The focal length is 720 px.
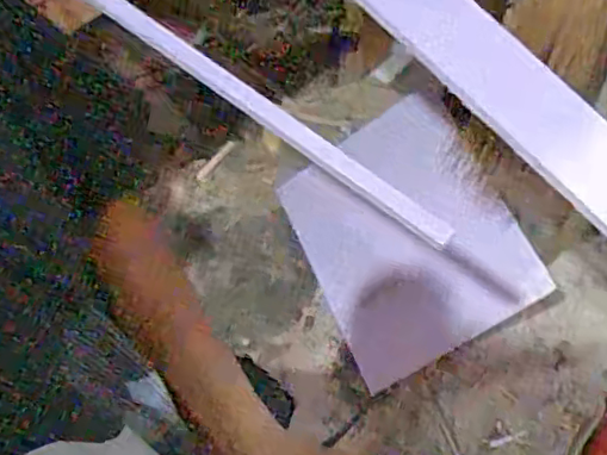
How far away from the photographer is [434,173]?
142.5 centimetres

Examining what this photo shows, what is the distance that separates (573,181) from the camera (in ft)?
2.503

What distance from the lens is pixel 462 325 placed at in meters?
1.389

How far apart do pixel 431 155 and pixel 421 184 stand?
6.0 cm

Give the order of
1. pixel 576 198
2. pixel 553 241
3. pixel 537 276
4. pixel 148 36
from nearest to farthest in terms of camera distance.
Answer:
pixel 576 198 < pixel 148 36 < pixel 537 276 < pixel 553 241

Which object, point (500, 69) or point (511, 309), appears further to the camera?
point (511, 309)

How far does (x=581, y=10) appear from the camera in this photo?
36.25 inches

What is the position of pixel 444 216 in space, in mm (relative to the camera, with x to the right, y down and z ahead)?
(275, -22, 1407)

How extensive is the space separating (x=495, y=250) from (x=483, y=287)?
74 millimetres

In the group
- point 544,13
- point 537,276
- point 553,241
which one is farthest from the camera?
point 553,241

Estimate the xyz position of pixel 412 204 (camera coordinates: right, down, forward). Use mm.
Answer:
(214, -46, 1420)

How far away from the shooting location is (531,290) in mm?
1341

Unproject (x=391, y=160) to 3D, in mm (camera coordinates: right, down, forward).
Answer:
(177, -135, 1442)

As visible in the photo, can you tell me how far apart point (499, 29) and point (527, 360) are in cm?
84.9

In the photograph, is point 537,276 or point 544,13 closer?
point 544,13

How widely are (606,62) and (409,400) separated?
76.8 centimetres

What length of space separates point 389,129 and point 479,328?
1.413 ft

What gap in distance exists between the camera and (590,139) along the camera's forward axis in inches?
30.49

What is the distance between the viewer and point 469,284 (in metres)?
1.385

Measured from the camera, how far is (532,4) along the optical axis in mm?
962

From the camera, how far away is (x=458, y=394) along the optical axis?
4.710ft

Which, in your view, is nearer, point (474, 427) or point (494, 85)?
point (494, 85)

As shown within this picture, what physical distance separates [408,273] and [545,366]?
34.5 cm
